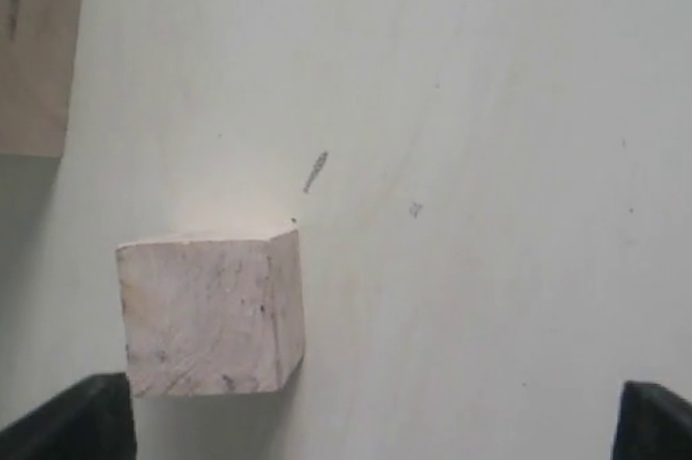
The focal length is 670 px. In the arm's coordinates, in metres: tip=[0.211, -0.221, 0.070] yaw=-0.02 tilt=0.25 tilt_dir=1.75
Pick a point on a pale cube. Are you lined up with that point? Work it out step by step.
Pale cube: pixel (10, 48)
Going straight down, the gripper lands at: (393, 320)
Gap right in the image ≈ -0.098 m
Gap up in the image ≈ 0.076 m
Image right, in the arm's axes = (cos(yaw), sin(yaw)) = (cos(-0.02), sin(-0.02)) = (1.000, -0.020)
Image up, in the arm's axes = (-sin(yaw), cos(yaw)) = (0.020, 1.000)
Move = gap right × image right + gap up × image up = -0.098 × (1.000, -0.020) + 0.076 × (0.020, 1.000) = (-0.096, 0.078) m
Target = tip + move = (0.211, -0.221) + (-0.096, 0.078) = (0.115, -0.143) m
Length of the move = √((-0.096)² + 0.078²) = 0.124 m
Lined up (within 0.02 m)? 0.124 ≥ 0.02, so no
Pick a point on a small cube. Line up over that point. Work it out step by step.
Small cube: pixel (206, 313)
Going straight down, the gripper lands at: (393, 320)
Gap right in the image ≈ -0.045 m
Gap up in the image ≈ 0.010 m
Image right, in the arm's axes = (cos(yaw), sin(yaw)) = (cos(-0.02), sin(-0.02)) = (1.000, -0.020)
Image up, in the arm's axes = (-sin(yaw), cos(yaw)) = (0.020, 1.000)
Move = gap right × image right + gap up × image up = -0.045 × (1.000, -0.020) + 0.010 × (0.020, 1.000) = (-0.045, 0.011) m
Target = tip + move = (0.211, -0.221) + (-0.045, 0.011) = (0.166, -0.210) m
Length of the move = √((-0.045)² + 0.011²) = 0.046 m
Lined up before moving (within 0.02 m)? 0.046 ≥ 0.02, so no
